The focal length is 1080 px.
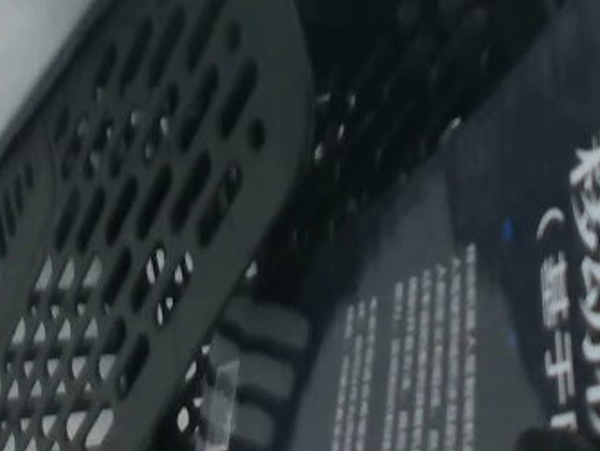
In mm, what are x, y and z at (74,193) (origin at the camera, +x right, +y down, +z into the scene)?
(-72, -10, 344)

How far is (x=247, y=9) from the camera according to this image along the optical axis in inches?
10.02

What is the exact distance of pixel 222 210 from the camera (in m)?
0.27

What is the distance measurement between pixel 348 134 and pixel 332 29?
3.3 cm

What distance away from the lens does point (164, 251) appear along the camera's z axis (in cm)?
28.7

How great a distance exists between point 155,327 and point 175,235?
2.7 cm

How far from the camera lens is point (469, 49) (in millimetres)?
304

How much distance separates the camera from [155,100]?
0.29m

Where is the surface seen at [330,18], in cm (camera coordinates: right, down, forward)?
(0.9, -6.4, 33.9)

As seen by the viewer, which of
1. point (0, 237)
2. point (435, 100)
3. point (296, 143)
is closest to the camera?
point (296, 143)

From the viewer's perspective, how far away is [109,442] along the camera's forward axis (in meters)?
0.32

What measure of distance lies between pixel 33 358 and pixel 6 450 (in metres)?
0.04

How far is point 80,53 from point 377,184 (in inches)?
4.05

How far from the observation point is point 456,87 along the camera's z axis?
307 mm

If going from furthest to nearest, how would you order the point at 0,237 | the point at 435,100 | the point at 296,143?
1. the point at 0,237
2. the point at 435,100
3. the point at 296,143

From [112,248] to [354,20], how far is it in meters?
0.10

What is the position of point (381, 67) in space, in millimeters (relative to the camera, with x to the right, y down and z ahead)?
(25, -48, 334)

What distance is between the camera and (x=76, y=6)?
333mm

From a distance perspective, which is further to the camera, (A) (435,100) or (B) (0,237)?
(B) (0,237)

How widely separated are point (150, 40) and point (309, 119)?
91 millimetres

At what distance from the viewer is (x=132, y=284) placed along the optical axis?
304 millimetres

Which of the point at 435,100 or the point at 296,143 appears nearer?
the point at 296,143
